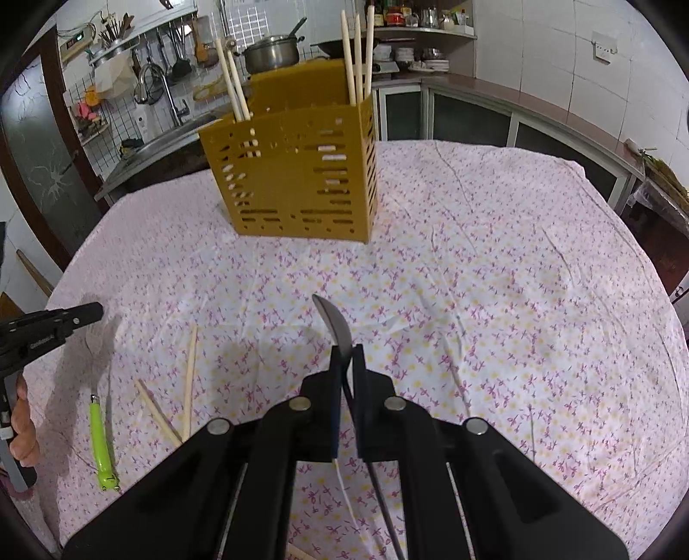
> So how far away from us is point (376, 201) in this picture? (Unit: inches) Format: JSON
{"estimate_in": 11.2}
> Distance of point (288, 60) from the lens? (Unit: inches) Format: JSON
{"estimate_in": 32.6}
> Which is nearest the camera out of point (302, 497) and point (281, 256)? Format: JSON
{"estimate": "point (302, 497)"}
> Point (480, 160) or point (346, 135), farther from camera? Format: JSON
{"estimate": "point (480, 160)"}
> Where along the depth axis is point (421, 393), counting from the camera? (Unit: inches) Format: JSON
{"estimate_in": 6.3}
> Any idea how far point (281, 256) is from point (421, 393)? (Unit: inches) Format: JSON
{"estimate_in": 7.0}
